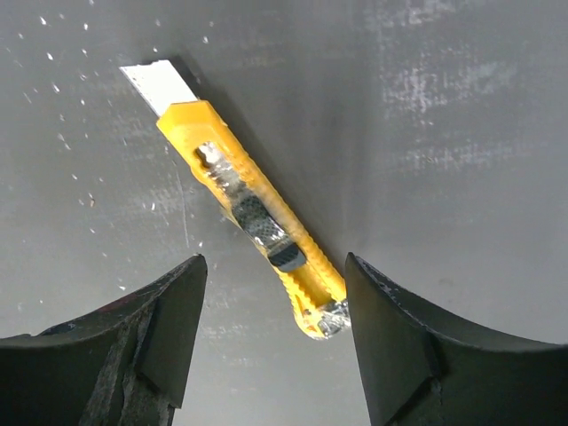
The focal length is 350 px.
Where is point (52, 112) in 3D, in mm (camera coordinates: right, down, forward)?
(-97, -44, 144)

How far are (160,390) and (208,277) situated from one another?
0.087m

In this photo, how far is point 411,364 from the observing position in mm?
77

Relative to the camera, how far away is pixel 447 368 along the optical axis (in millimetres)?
61

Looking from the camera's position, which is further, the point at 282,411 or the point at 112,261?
the point at 282,411

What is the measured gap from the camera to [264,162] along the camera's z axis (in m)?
0.146

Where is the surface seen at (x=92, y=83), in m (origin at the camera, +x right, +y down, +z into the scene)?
(-0.076, -0.053, 0.137)

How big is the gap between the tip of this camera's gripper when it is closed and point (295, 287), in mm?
20

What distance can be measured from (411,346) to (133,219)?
137 millimetres

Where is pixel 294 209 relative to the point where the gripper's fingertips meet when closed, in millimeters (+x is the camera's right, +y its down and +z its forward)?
(8, -23, 6)

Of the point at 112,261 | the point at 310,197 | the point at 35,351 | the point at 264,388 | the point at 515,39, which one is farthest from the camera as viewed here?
the point at 264,388

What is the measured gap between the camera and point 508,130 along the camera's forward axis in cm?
13.1

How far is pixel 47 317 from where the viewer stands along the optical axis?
20.6 centimetres

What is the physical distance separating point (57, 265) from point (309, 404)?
0.561 ft

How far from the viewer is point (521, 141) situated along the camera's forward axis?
132 mm

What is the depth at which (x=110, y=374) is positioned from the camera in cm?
6.6

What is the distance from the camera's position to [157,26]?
0.125 meters

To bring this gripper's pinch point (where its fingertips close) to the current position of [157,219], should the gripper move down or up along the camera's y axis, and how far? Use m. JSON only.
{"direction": "up", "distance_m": 0.018}

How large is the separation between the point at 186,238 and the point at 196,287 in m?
0.041

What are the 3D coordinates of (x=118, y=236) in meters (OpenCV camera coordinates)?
(-0.082, 0.010, 0.172)

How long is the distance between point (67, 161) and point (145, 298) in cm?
9.6

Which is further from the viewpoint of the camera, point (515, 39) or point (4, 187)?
point (4, 187)

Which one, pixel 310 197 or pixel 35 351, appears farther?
pixel 310 197

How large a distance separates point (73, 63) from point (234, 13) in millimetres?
67

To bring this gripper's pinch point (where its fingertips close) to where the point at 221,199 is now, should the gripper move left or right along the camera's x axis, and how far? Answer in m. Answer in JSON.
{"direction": "left", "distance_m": 0.022}

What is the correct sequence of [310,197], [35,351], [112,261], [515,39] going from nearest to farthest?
[35,351] → [515,39] → [310,197] → [112,261]

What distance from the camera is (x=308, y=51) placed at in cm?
12.4
